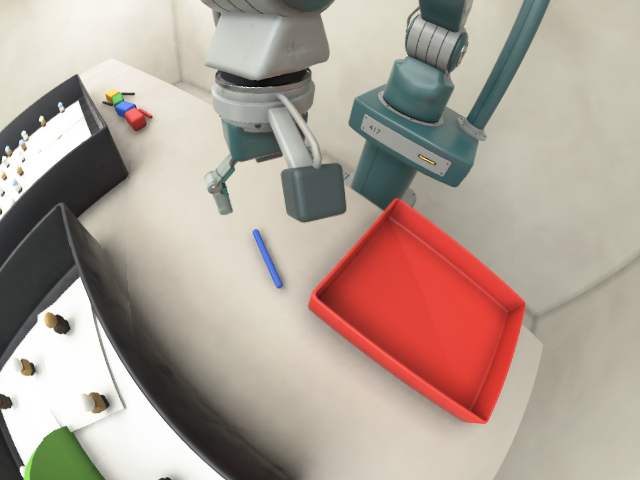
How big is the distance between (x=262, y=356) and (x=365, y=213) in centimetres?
28.1

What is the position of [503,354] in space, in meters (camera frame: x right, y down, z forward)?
(0.284, 0.177, 0.279)

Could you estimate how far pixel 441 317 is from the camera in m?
0.329

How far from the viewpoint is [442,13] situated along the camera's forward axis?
0.838ft

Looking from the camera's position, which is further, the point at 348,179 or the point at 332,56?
the point at 332,56

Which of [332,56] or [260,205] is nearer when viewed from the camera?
[260,205]

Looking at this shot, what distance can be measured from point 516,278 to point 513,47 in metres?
1.339

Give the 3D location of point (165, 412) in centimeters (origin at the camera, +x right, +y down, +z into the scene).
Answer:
(-12.1, 13.5, 13.3)

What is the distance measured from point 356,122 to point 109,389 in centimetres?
65.2

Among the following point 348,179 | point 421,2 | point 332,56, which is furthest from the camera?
point 332,56

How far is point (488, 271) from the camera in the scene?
0.335 metres

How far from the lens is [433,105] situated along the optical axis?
42.0 centimetres

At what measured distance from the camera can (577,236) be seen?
0.742 metres

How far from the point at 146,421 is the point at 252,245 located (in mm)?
292

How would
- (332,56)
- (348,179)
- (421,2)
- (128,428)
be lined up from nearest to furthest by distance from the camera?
(128,428) < (421,2) < (348,179) < (332,56)

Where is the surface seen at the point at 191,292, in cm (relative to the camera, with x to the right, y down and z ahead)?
(-17.7, 7.2, 30.4)

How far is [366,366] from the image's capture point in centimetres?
28.6

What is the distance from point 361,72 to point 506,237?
3.823 feet

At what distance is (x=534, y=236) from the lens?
0.943 meters

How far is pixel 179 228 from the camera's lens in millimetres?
353

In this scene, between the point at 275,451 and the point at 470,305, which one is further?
the point at 470,305

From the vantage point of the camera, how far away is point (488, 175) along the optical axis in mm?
969

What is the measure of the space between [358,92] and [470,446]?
143.3cm
